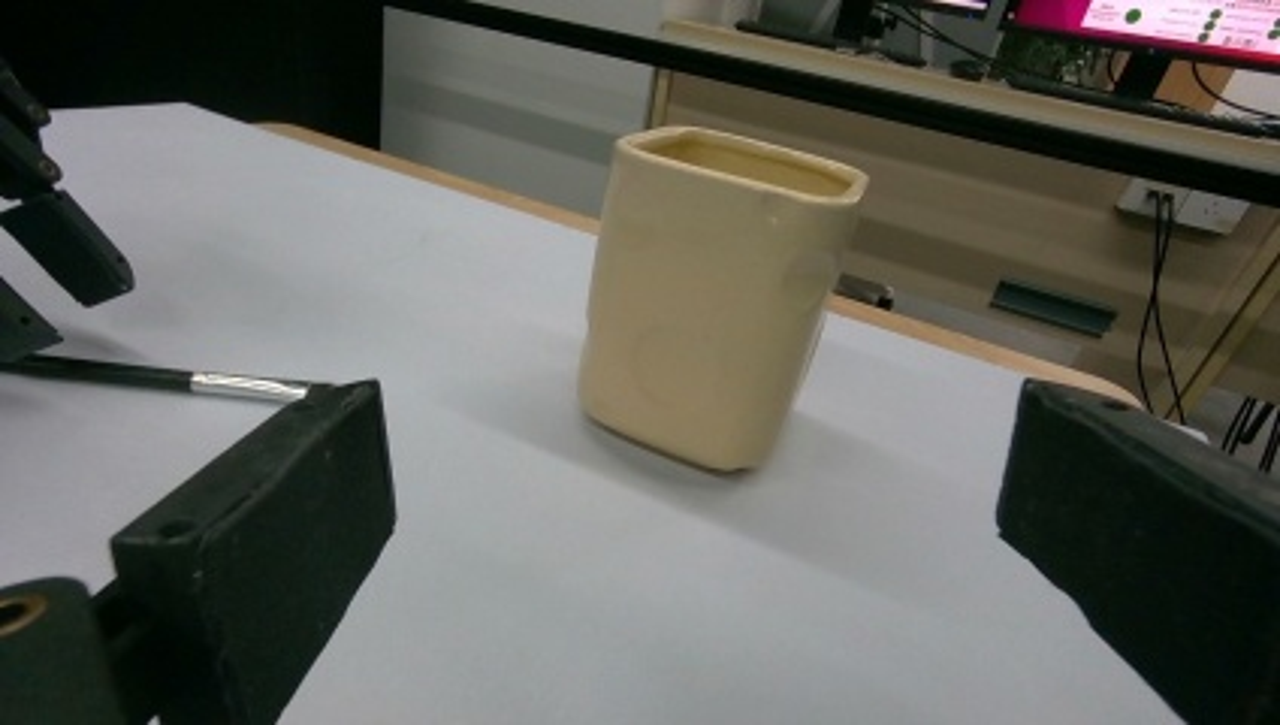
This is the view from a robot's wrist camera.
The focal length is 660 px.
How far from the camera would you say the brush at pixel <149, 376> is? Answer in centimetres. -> About 23.3 centimetres
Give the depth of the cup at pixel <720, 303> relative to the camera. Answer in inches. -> About 8.3 inches
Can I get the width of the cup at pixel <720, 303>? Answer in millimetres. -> About 80 millimetres
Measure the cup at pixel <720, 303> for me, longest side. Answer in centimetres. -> About 12.9 centimetres
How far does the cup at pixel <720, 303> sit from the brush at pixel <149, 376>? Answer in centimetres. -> About 20.4 centimetres
